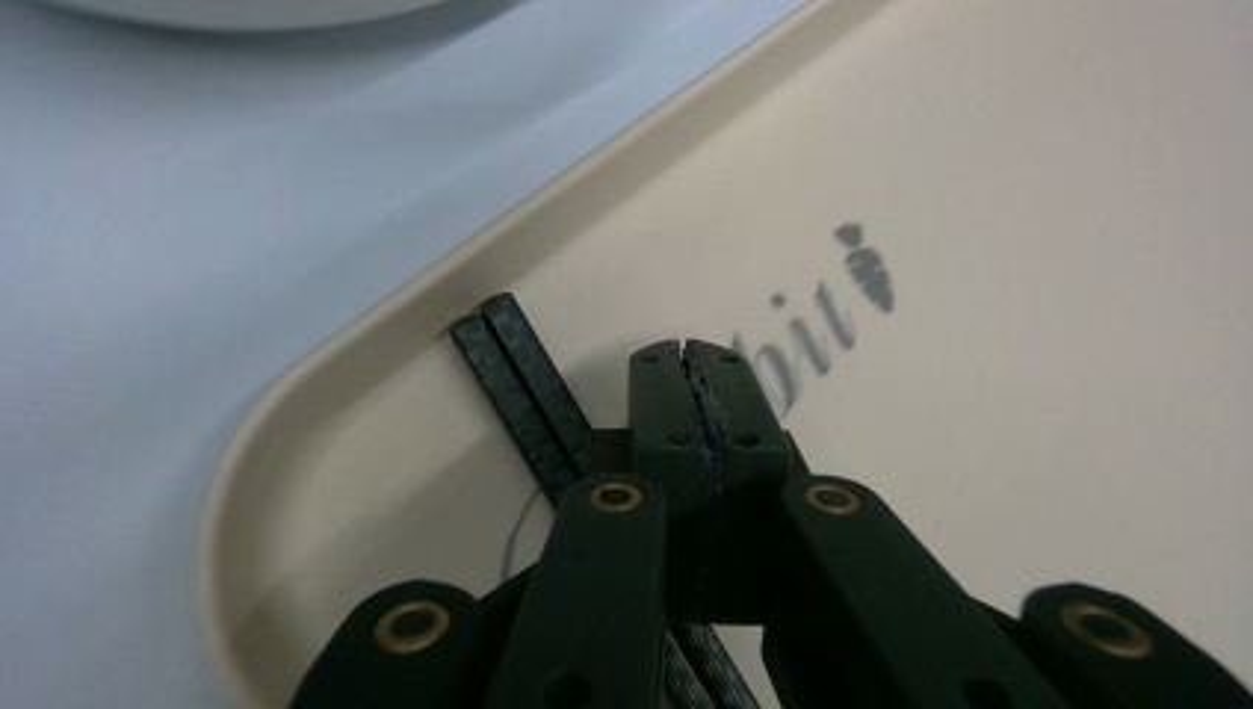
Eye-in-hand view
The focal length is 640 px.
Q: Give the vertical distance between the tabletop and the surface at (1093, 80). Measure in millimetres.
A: 0
